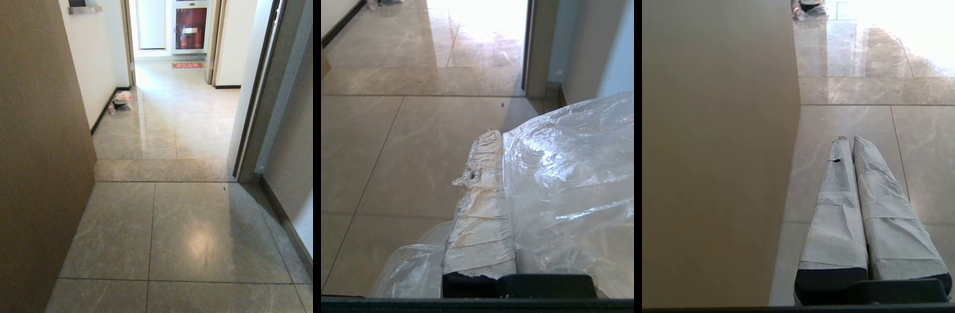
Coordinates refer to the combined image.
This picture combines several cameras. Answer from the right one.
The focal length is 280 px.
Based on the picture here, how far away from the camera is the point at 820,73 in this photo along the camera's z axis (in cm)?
150.4

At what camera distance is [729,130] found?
0.453 m

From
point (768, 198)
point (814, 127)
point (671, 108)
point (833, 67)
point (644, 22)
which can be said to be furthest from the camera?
point (833, 67)

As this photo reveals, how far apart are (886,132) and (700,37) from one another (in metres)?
0.901

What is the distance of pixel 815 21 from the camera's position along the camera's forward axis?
2044 mm

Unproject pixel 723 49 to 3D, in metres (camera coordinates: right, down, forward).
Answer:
(-0.109, -0.158, 0.430)

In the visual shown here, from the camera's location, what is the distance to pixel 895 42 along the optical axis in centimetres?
172.3

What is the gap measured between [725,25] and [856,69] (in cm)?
118.5

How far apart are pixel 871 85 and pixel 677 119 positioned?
1.223m

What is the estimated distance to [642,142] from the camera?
0.255 metres

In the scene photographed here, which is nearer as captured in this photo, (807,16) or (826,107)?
(826,107)

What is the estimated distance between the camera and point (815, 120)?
1.218 metres

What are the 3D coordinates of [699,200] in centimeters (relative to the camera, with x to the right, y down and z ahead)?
(-11.9, 5.4, 35.4)

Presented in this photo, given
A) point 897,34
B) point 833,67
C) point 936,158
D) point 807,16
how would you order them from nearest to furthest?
point 936,158 < point 833,67 < point 897,34 < point 807,16

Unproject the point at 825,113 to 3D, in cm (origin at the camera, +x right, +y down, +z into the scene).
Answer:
(12.2, -18.6, 124.8)

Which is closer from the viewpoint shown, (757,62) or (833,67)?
(757,62)

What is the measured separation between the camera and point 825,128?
117.9cm

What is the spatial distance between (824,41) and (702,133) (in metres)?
1.626

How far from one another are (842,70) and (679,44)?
129.8cm

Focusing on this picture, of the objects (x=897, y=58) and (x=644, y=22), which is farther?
(x=897, y=58)

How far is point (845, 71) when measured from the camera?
1.501 metres

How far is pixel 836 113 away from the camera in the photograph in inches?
48.90

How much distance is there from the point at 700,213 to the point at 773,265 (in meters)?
0.442
